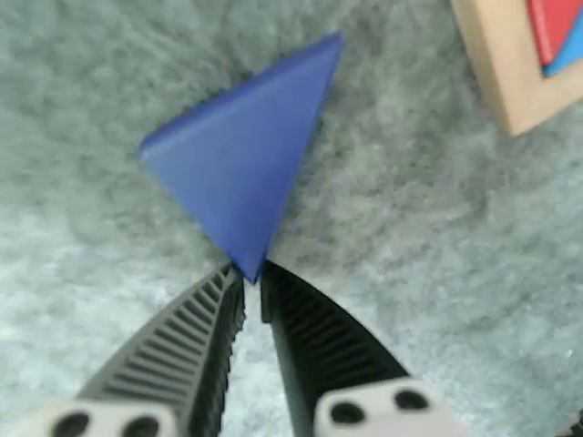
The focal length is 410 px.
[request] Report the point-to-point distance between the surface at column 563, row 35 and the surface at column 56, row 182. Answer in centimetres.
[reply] 11.4 centimetres
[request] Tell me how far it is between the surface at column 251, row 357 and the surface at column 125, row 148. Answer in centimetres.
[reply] 8.1 centimetres
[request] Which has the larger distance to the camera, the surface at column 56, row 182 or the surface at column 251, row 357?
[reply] the surface at column 251, row 357
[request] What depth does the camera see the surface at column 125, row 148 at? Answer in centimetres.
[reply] 9.3 centimetres
